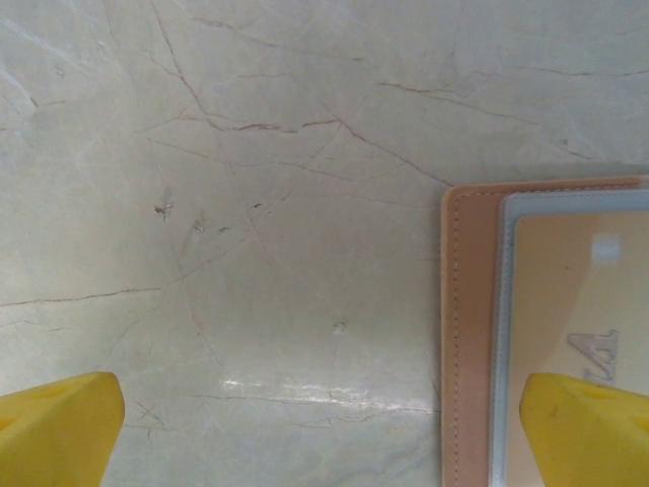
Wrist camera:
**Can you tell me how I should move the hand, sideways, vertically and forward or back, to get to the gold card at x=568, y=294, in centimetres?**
right 7.6 centimeters, up 0.6 centimeters, forward 3.4 centimeters

